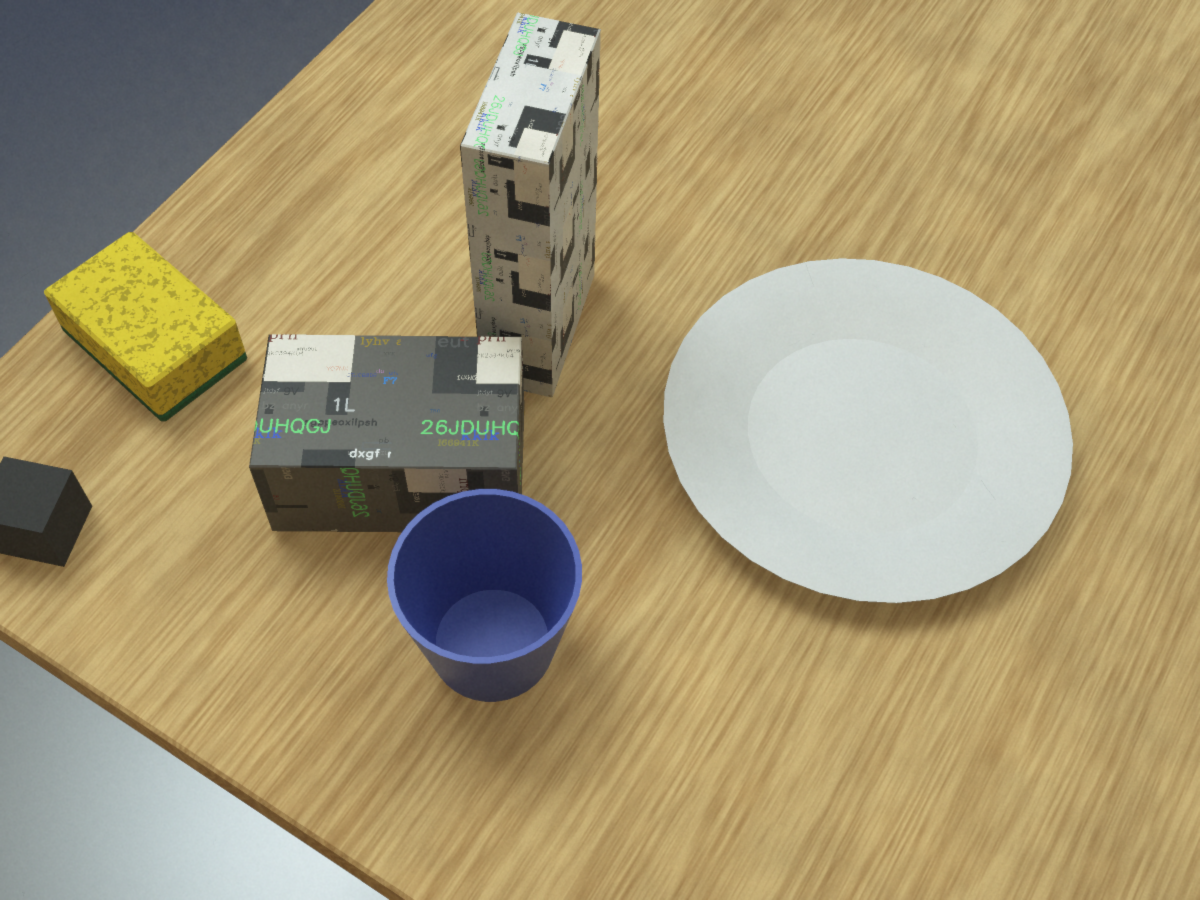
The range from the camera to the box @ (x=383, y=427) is 71.1 centimeters.
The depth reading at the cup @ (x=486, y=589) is 73.4 centimeters.
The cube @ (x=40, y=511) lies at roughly 71.6 centimeters from the camera.
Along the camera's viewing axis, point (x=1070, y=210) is 88.3 centimeters out.
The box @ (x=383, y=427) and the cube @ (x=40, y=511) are 17.7 centimeters apart.
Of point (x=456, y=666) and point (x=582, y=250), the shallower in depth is point (x=456, y=666).
